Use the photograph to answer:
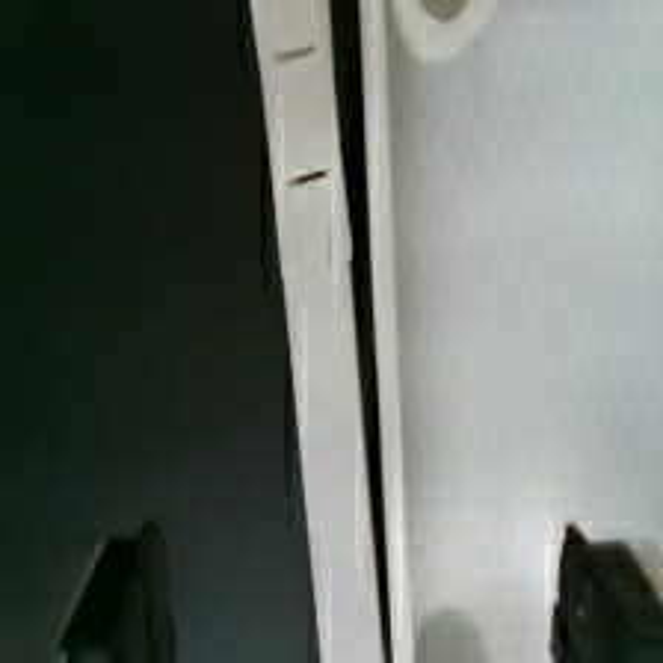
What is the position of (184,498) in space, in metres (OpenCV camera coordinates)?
(-0.058, 0.037, 0.181)

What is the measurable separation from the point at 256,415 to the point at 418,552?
0.224 feet

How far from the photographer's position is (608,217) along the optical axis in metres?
0.161

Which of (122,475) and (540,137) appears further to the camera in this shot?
(122,475)

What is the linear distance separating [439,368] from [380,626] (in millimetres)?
54

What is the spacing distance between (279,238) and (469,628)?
0.113m

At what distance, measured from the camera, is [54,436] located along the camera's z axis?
17.9 centimetres

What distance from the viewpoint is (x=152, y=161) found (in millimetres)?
165

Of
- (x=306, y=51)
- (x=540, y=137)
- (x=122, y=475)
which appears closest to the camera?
(x=306, y=51)

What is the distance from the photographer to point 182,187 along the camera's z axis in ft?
0.544

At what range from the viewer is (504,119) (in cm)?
15.8

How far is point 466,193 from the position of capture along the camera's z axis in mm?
162

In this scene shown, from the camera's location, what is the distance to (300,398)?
14.8 cm

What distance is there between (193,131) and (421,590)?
127mm

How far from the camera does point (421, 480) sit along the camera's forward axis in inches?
6.86

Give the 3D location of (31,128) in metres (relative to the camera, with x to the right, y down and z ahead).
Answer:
(-0.107, -0.039, 0.165)

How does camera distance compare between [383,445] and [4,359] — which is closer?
[383,445]

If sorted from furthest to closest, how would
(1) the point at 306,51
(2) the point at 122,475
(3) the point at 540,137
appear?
(2) the point at 122,475
(3) the point at 540,137
(1) the point at 306,51

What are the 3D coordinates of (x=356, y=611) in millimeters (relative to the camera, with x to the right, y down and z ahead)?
(7, 53, 156)

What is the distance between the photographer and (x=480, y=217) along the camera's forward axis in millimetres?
162

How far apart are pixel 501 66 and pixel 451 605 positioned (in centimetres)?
11.2

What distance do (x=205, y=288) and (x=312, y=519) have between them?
6.1 cm

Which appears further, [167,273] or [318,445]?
[167,273]
